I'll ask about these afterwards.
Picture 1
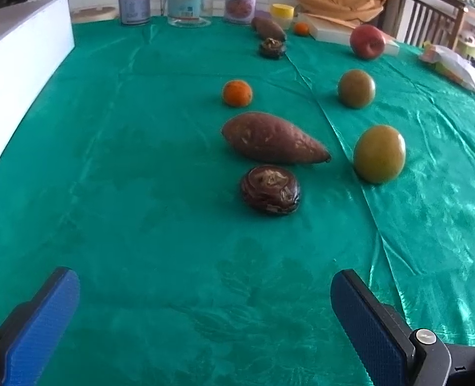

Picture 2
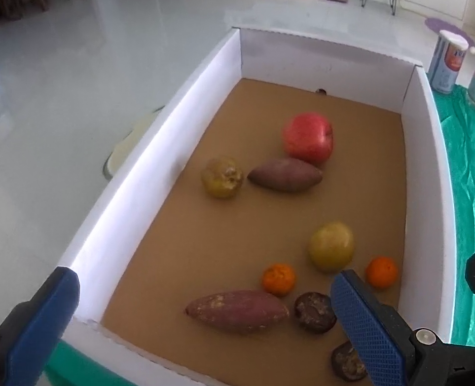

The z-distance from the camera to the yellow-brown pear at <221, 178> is 34.6 cm.
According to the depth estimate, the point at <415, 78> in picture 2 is 37.5 cm from the camera.
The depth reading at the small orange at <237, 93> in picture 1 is 30.9 cm.
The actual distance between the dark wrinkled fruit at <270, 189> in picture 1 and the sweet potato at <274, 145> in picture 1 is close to 4.5 cm.
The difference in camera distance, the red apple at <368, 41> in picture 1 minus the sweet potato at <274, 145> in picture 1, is 22.4 cm.
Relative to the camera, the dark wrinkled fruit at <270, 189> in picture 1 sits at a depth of 21.2 cm.
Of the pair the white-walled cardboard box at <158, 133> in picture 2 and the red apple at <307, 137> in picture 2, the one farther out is the red apple.
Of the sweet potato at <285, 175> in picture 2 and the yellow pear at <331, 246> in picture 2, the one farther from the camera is the sweet potato.
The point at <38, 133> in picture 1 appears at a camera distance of 26.1 cm.
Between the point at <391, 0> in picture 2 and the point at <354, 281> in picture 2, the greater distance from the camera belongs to the point at <391, 0> in picture 2.
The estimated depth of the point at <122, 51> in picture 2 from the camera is 175.5 cm.
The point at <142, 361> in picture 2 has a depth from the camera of 16.8 cm.
